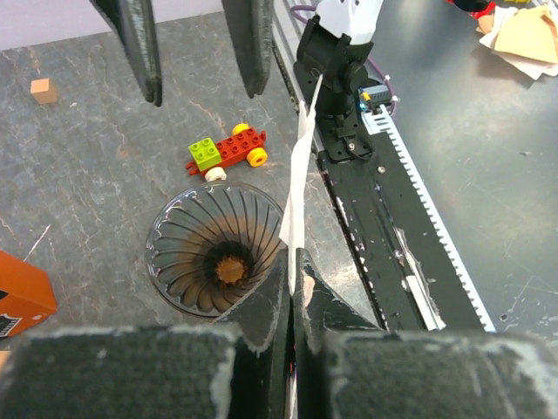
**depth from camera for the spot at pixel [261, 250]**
33.6 cm

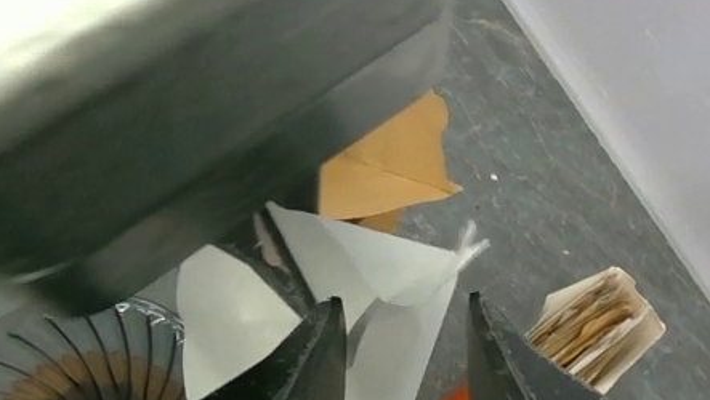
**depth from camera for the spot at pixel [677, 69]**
65.8 cm

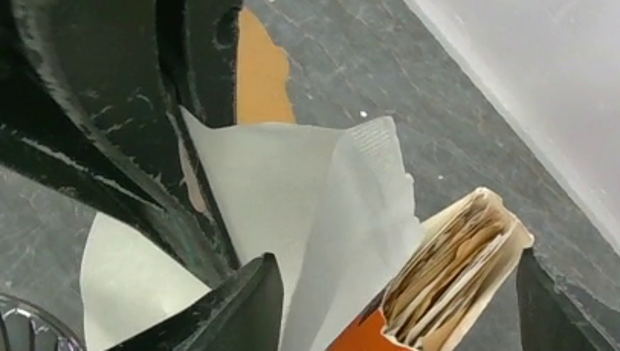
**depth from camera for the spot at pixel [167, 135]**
13.4 cm

